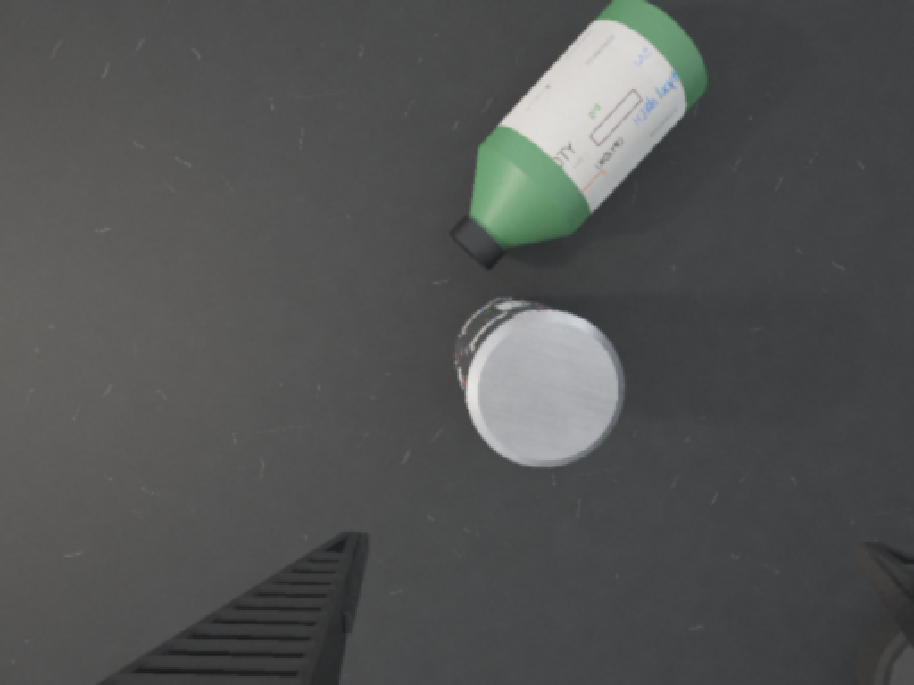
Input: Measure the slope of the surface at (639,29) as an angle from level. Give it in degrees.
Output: 24
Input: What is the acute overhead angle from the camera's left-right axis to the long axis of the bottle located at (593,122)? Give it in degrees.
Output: 47
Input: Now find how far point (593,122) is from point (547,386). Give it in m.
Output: 0.133
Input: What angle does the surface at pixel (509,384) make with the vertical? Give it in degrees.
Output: 90
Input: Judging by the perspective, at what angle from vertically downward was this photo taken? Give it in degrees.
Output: 7
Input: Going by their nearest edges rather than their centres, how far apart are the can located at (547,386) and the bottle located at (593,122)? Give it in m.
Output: 0.018
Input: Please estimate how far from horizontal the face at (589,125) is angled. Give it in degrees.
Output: 1
